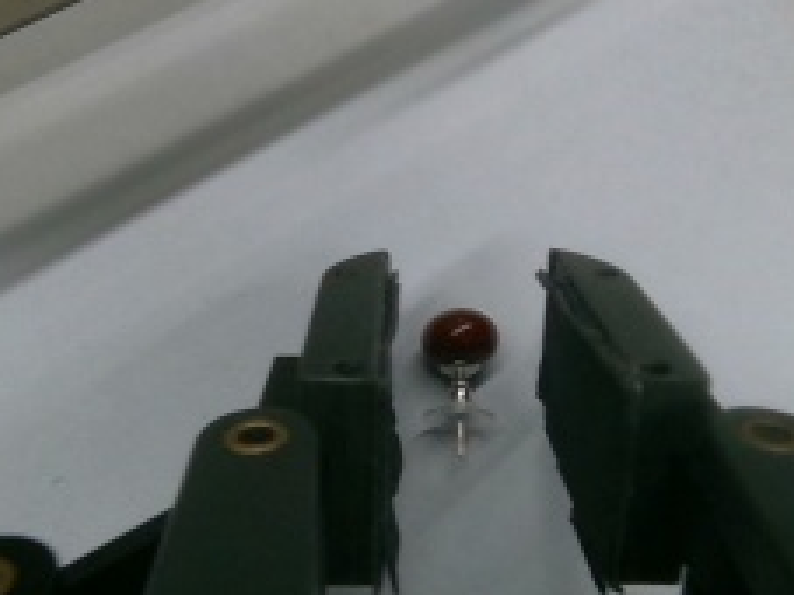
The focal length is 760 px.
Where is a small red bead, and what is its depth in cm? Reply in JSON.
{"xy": [459, 337], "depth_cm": 11.2}
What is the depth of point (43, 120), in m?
0.135
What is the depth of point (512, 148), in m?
0.137
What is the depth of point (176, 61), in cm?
14.2
